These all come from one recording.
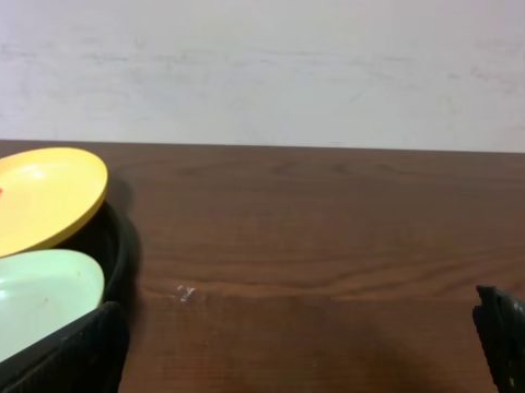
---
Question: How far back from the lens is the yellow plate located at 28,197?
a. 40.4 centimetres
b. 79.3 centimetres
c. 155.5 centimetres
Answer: a

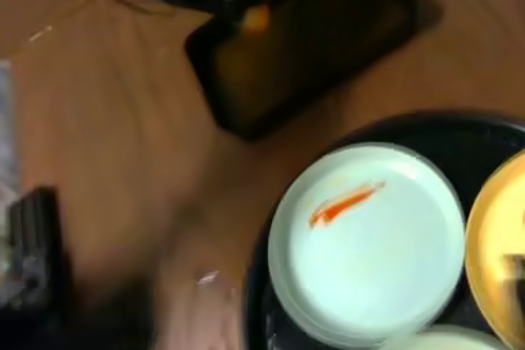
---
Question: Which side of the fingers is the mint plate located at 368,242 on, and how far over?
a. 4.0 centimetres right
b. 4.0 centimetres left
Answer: a

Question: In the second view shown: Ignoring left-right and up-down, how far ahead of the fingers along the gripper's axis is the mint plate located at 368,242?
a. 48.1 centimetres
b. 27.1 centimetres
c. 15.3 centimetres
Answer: b

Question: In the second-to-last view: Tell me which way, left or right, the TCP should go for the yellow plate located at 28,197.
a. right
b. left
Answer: b

